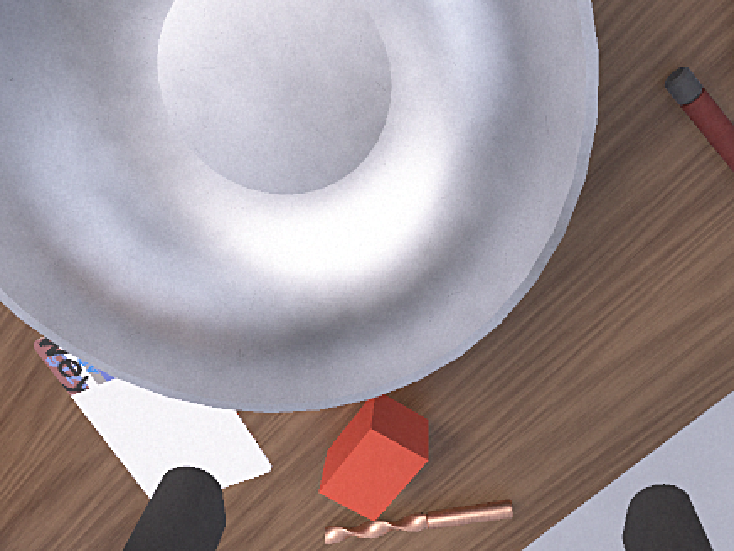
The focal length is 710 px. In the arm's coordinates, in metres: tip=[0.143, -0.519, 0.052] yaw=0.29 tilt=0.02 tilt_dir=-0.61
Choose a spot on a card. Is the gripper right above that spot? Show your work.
Card: pixel (157, 425)
Spot straight below the gripper: (427, 348)
Offset right in the image ~ -0.103 m
Offset up in the image ~ -0.064 m
Image right, in the arm's axes = (cos(yaw), sin(yaw)) = (cos(0.29), sin(0.29)) = (0.958, 0.286)
Image up, in the arm's axes = (-sin(yaw), cos(yaw)) = (-0.286, 0.958)
Move = offset right * image right + offset up * image up = -0.103 * (0.958, 0.286) + (-0.064) * (-0.286, 0.958) = (-0.080, -0.091) m
Target = tip + move = (0.143, -0.519) + (-0.080, -0.091) = (0.063, -0.610) m
Distance to move = sqrt((-0.080)**2 + (-0.091)**2) = 0.121 m
Lined up (within 0.02 m)? 0.121 >= 0.02, so no
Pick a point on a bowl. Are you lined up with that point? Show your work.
Bowl: pixel (287, 172)
Spot straight below the gripper: (427, 348)
Offset right in the image ~ -0.047 m
Offset up in the image ~ 0.039 m
Image right, in the arm's axes = (cos(yaw), sin(yaw)) = (cos(0.29), sin(0.29)) = (0.958, 0.286)
Image up, in the arm's axes = (-sin(yaw), cos(yaw)) = (-0.286, 0.958)
Move = offset right * image right + offset up * image up = -0.047 * (0.958, 0.286) + 0.039 * (-0.286, 0.958) = (-0.056, 0.024) m
Target = tip + move = (0.143, -0.519) + (-0.056, 0.024) = (0.087, -0.495) m
Distance to move = sqrt((-0.056)**2 + 0.024**2) = 0.061 m
Lined up (within 0.02 m)? 0.061 >= 0.02, so no
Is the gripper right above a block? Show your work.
Block: pixel (376, 457)
Spot straight below the gripper: (427, 348)
Offset right in the image ~ -0.016 m
Offset up in the image ~ -0.057 m
Image right, in the arm's axes = (cos(yaw), sin(yaw)) = (cos(0.29), sin(0.29)) = (0.958, 0.286)
Image up, in the arm's axes = (-sin(yaw), cos(yaw)) = (-0.286, 0.958)
Move = offset right * image right + offset up * image up = -0.016 * (0.958, 0.286) + (-0.057) * (-0.286, 0.958) = (0.001, -0.059) m
Target = tip + move = (0.143, -0.519) + (0.001, -0.059) = (0.144, -0.578) m
Distance to move = sqrt(0.001**2 + (-0.059)**2) = 0.059 m
Lined up (within 0.02 m)? 0.059 >= 0.02, so no
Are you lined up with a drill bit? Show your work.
Drill bit: pixel (425, 521)
Spot straight below the gripper: (427, 348)
Offset right in the image ~ 0.002 m
Offset up in the image ~ -0.105 m
Image right, in the arm's axes = (cos(yaw), sin(yaw)) = (cos(0.29), sin(0.29)) = (0.958, 0.286)
Image up, in the arm's axes = (-sin(yaw), cos(yaw)) = (-0.286, 0.958)
Move = offset right * image right + offset up * image up = 0.002 * (0.958, 0.286) + (-0.105) * (-0.286, 0.958) = (0.032, -0.100) m
Target = tip + move = (0.143, -0.519) + (0.032, -0.100) = (0.175, -0.619) m
Distance to move = sqrt(0.032**2 + (-0.100)**2) = 0.105 m
Lined up (within 0.02 m)? 0.105 >= 0.02, so no
